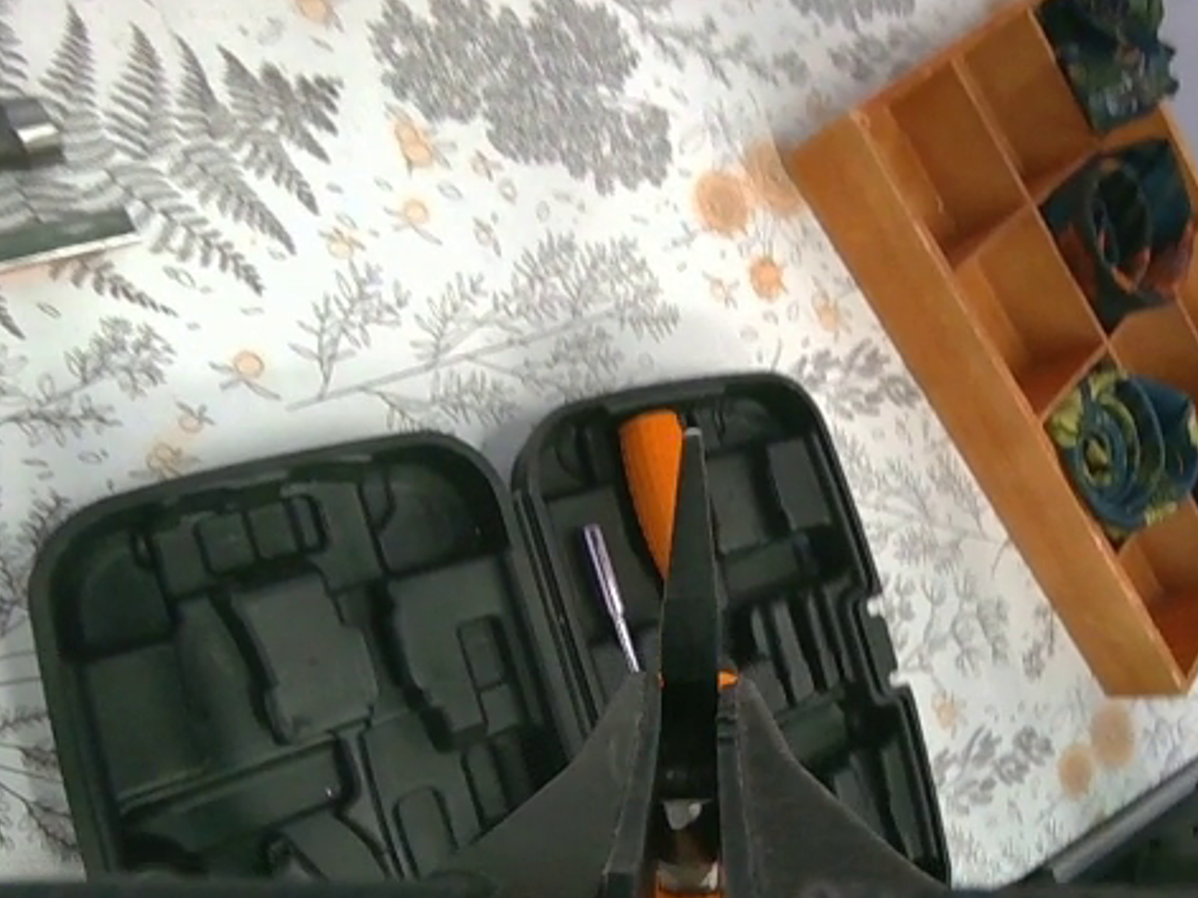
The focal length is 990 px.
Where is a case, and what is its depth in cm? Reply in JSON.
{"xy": [319, 660], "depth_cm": 30.1}
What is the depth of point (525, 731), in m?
0.346
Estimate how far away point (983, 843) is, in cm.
49.2
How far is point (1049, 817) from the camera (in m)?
0.522
